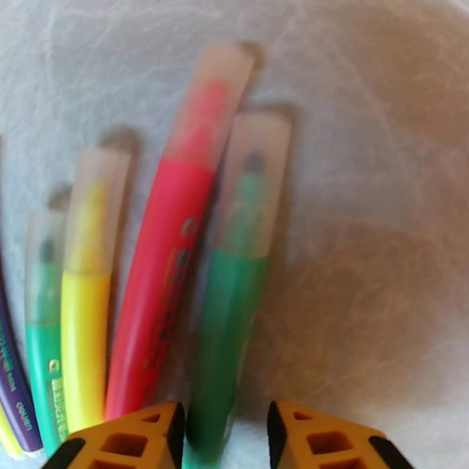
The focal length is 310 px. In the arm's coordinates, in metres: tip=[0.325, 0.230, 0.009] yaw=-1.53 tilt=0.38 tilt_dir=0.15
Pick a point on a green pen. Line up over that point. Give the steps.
Green pen: at (261, 135)
Going straight down, the gripper lands at: (224, 404)
Offset right in the image ≈ 0.010 m
Offset up in the image ≈ 0.083 m
Image right, in the arm's axes = (cos(yaw), sin(yaw)) = (cos(-1.53), sin(-1.53)) = (0.041, -0.999)
Image up, in the arm's axes = (-sin(yaw), cos(yaw)) = (0.999, 0.041)
Move = offset right × image right + offset up × image up = 0.010 × (0.041, -0.999) + 0.083 × (0.999, 0.041) = (0.083, -0.007) m
Goal = tip + move = (0.325, 0.230) + (0.083, -0.007) = (0.408, 0.223) m
Distance to move = √(0.083² + (-0.007)²) = 0.083 m
Lined up before moving (within 0.02 m)? 0.083 ≥ 0.02, so no
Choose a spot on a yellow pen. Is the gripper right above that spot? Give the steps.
Yellow pen: at (102, 168)
Going straight down, the gripper lands at: (224, 404)
Offset right in the image ≈ -0.037 m
Offset up in the image ≈ 0.075 m
Image right, in the arm's axes = (cos(yaw), sin(yaw)) = (cos(-1.53), sin(-1.53)) = (0.041, -0.999)
Image up, in the arm's axes = (-sin(yaw), cos(yaw)) = (0.999, 0.041)
Move = offset right × image right + offset up × image up = -0.037 × (0.041, -0.999) + 0.075 × (0.999, 0.041) = (0.073, 0.040) m
Goal = tip + move = (0.325, 0.230) + (0.073, 0.040) = (0.398, 0.270) m
Distance to move = √(0.073² + 0.040²) = 0.083 m
Lined up (within 0.02 m)? 0.083 ≥ 0.02, so no
